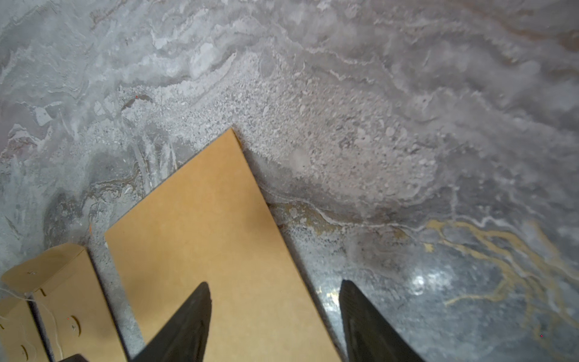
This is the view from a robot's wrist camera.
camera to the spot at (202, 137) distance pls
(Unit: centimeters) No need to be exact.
14
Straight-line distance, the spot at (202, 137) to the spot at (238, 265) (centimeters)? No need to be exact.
9
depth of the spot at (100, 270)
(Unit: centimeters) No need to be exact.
21
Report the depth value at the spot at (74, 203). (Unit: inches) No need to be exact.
9
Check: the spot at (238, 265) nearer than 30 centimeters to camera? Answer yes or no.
Yes.
